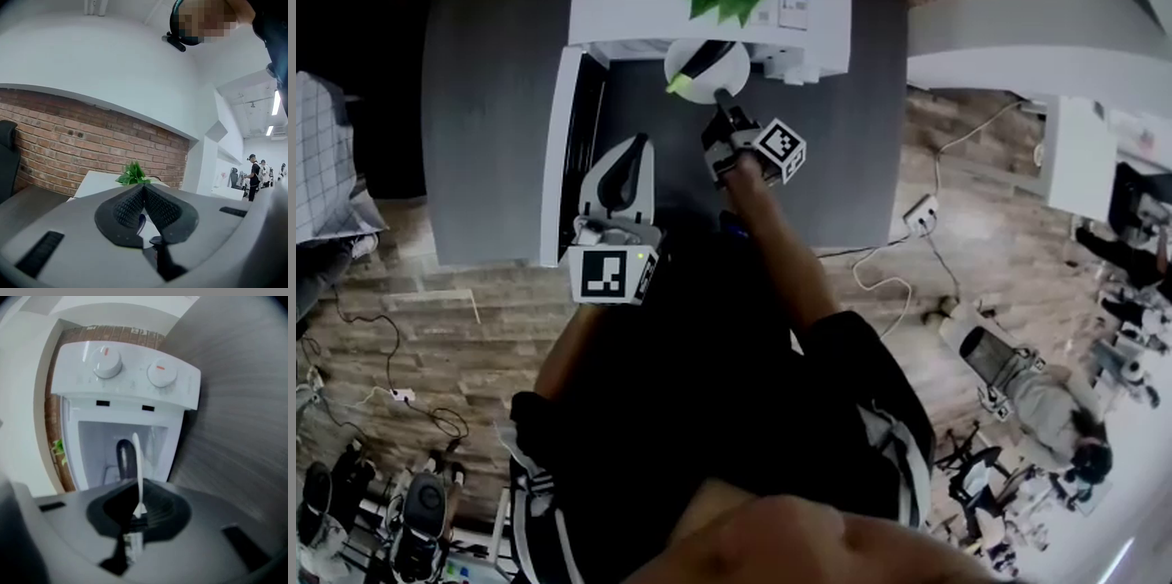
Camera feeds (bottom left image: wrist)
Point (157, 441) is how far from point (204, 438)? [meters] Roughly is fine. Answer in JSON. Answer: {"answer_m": 0.11}
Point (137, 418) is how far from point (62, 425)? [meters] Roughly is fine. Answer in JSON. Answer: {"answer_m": 0.13}
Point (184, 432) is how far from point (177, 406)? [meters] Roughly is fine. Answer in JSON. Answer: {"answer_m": 0.08}
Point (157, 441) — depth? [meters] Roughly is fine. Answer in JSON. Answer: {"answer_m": 0.22}
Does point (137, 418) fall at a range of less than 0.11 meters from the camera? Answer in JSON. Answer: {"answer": false}
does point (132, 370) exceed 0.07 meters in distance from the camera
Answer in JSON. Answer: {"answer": true}
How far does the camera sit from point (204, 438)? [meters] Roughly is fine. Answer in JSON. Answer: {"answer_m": 0.14}
